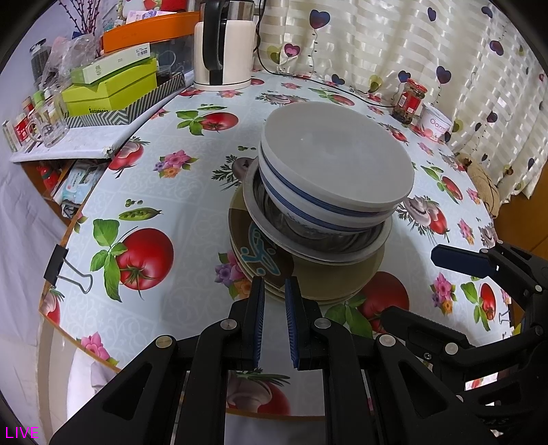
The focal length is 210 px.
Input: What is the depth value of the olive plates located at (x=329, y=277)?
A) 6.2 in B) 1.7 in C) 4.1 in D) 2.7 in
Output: A
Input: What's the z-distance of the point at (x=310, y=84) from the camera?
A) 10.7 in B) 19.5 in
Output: B
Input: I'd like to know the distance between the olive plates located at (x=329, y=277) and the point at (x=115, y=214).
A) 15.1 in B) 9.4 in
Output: B
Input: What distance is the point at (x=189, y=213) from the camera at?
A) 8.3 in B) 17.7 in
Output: A
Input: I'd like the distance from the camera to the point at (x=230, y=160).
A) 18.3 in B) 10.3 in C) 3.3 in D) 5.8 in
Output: B
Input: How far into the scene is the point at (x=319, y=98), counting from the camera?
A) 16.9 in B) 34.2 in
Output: A
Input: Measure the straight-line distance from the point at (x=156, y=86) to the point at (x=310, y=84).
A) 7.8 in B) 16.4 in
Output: B
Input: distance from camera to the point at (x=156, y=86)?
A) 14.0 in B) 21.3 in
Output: A
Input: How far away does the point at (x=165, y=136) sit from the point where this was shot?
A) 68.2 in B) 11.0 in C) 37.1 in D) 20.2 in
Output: B
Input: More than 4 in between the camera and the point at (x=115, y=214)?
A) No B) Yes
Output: B
